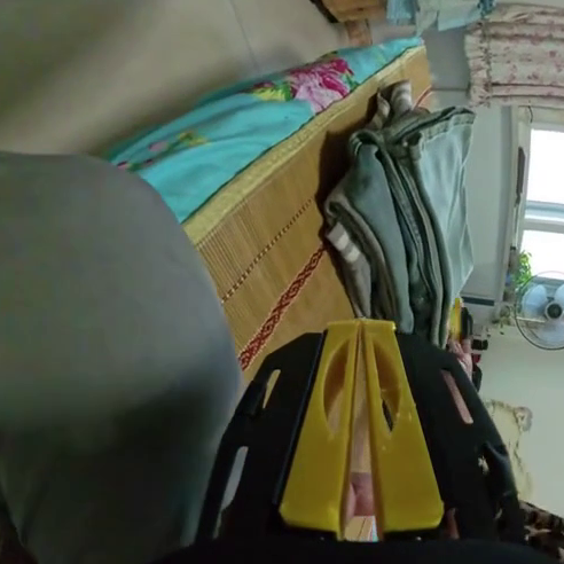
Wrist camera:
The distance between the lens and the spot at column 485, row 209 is five feet.
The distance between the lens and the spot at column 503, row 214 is five feet.
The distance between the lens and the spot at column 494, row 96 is four feet.
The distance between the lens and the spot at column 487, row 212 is five feet.
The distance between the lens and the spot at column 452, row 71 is four feet.
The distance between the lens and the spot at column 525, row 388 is six feet.
